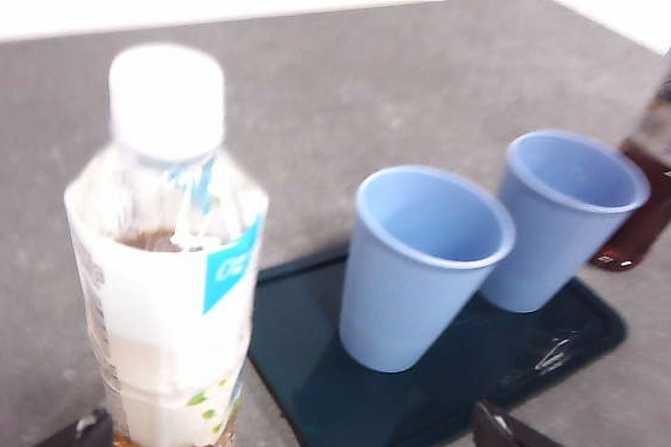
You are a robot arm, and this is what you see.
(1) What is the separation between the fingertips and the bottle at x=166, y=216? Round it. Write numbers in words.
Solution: seven centimetres
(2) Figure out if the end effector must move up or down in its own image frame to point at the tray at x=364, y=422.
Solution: down
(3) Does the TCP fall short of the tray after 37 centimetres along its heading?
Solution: no
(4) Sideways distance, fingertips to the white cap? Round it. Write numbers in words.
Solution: three centimetres left
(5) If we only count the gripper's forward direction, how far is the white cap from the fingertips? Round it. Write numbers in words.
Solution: four centimetres
